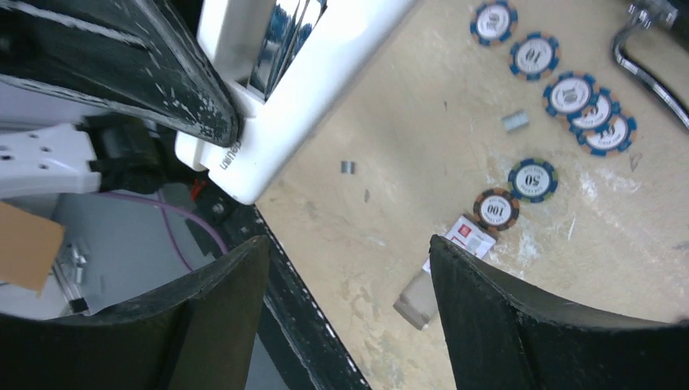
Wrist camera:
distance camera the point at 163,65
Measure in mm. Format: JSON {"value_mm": 104}
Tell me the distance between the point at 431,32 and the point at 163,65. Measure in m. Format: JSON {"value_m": 0.299}
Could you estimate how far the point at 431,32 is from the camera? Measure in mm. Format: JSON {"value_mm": 341}
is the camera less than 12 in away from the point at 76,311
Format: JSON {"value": false}
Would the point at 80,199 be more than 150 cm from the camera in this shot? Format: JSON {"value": false}
